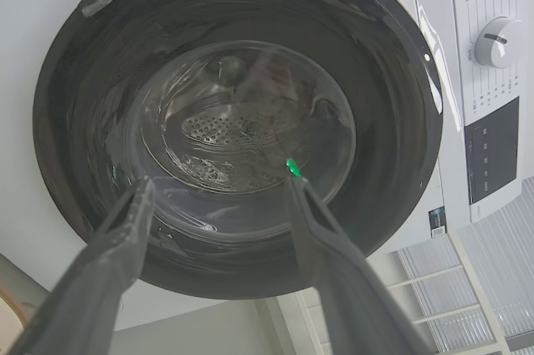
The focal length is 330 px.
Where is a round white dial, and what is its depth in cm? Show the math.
Location: (498, 41)
Endpoints: (495, 67), (505, 17)
Apparent size = √((505 − 495)² + (67 − 17)²) = 51 px
Physical size ≈ 6.1 cm
Distance from the camera = focal length × physical size ÷ apparent size = 330 × 6.1 ÷ 51 = 39.5 cm
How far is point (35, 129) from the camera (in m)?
0.393
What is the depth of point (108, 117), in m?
0.407
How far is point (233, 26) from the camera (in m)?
0.353
